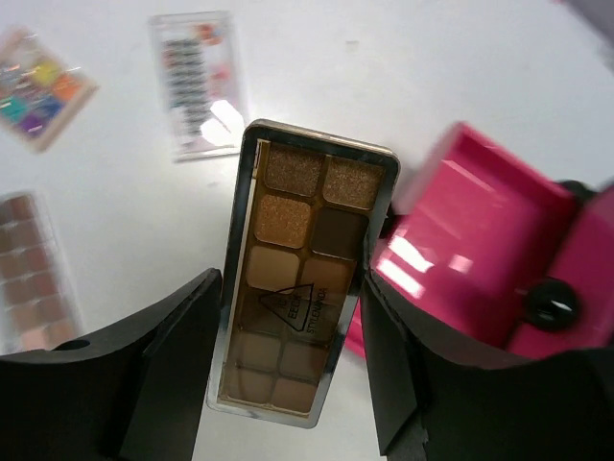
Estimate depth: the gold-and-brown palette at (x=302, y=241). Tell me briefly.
About 139 millimeters.
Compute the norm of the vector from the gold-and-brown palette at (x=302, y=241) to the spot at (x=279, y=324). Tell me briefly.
38 millimeters or so.
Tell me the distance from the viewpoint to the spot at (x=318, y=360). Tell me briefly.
The camera is 159 millimeters from the spot at (x=318, y=360).
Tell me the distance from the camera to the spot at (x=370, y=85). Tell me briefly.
Roughly 340 millimeters.
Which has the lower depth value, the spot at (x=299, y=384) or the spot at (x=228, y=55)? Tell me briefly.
The spot at (x=299, y=384) is nearer the lens.
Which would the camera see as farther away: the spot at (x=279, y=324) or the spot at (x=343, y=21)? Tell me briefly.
The spot at (x=343, y=21) lies farther out.
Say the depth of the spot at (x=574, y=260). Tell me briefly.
Somewhere near 221 millimeters.
